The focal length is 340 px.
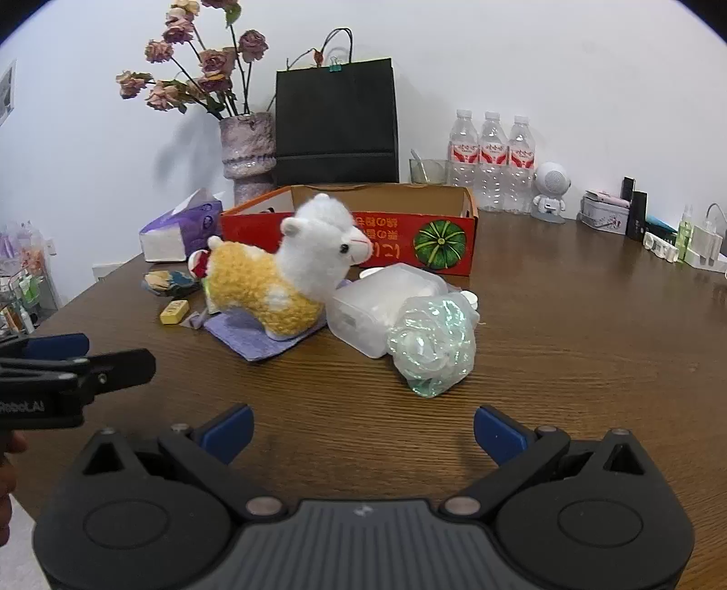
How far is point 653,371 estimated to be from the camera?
0.698ft

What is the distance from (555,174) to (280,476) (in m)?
0.718

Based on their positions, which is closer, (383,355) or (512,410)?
(512,410)

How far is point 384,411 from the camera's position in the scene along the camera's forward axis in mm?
207

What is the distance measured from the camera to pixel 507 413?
7.74 inches

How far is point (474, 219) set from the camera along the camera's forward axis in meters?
0.331

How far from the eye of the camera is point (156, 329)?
0.303 m

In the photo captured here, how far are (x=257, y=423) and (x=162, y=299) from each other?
26.3 centimetres

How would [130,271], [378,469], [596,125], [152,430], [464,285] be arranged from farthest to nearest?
[596,125]
[130,271]
[464,285]
[152,430]
[378,469]

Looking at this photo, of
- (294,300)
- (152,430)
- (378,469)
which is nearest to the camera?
(378,469)

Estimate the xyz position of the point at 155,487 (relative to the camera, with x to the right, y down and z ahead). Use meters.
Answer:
(-0.043, 0.033, 0.053)

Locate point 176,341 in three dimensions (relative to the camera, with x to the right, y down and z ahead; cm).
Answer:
(-17.7, 1.3, 28.3)

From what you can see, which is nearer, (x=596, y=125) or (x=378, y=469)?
(x=378, y=469)

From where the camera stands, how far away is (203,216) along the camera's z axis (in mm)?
488

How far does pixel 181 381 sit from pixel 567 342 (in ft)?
1.055

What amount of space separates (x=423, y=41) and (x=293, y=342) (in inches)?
27.84

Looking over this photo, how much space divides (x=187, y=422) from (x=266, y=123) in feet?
2.184

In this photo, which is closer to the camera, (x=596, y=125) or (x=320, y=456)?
(x=320, y=456)

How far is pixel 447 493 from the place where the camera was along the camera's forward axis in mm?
154

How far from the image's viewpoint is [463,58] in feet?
1.743

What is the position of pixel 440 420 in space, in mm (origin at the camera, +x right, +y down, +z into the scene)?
(46, 57, 197)

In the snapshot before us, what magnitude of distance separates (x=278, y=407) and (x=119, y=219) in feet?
3.754

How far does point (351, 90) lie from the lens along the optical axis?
1.764 ft
